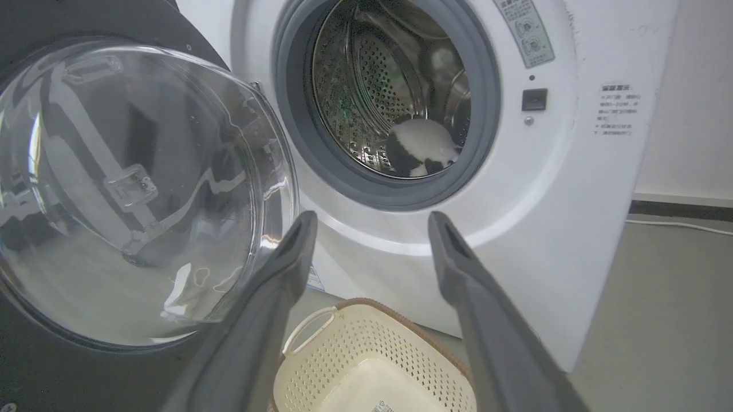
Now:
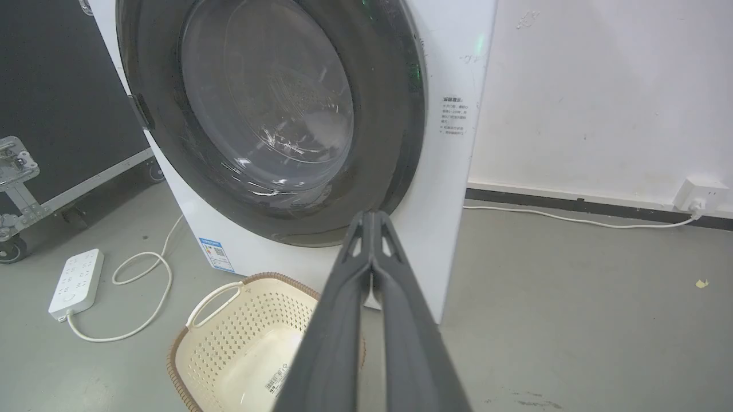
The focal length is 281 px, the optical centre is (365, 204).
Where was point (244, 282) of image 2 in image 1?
[337, 308]
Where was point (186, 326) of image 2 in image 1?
[283, 353]
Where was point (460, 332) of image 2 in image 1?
[596, 383]
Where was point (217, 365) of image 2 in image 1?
[312, 394]
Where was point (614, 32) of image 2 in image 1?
out of view
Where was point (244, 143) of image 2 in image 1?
[336, 161]
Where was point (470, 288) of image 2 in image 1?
[604, 325]
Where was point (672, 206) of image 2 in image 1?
out of view
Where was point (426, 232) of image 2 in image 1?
[562, 262]
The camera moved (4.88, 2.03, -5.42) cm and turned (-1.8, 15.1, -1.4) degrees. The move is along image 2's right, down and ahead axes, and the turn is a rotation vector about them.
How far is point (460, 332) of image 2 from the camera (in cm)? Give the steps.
Same point in image 1: (596, 383)
Lens distortion: too large to triangulate
Estimated depth ≈ 61.3 cm
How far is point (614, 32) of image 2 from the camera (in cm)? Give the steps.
Same point in image 1: out of view, so can't triangulate
Estimated depth ≈ 64.1 cm
